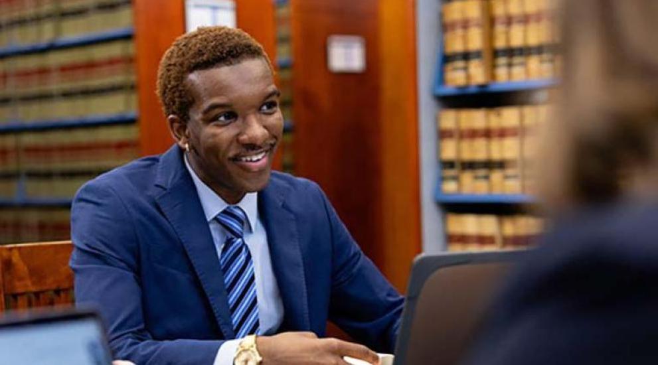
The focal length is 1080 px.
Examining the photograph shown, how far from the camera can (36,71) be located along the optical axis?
15.9 feet

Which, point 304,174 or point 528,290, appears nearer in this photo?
point 528,290

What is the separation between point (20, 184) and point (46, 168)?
0.75ft

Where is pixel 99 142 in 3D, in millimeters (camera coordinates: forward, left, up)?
(4535, 965, 169)

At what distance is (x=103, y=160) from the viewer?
14.9 feet

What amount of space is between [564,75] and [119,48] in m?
3.97

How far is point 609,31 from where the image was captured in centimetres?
43

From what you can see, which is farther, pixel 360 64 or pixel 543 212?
pixel 360 64

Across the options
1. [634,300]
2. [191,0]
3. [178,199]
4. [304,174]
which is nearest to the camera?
[634,300]

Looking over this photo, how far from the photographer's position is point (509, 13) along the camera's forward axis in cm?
430

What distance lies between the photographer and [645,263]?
387mm

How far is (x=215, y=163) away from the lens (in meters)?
1.82

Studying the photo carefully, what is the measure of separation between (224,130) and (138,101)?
2.46m

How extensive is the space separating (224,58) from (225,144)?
143mm

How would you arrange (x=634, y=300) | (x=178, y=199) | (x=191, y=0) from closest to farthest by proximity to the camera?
(x=634, y=300), (x=178, y=199), (x=191, y=0)

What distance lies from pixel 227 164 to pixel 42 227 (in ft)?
10.8

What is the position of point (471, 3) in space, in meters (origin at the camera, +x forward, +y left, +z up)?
(4.41, -0.59, 0.73)

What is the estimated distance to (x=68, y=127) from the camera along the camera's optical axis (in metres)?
4.70

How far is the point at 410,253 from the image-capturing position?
187 inches

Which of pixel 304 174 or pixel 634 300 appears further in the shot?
pixel 304 174

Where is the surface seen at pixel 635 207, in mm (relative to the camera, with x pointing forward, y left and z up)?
(409, -116, -9)

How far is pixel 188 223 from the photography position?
5.75ft

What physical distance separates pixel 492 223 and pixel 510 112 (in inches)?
18.1
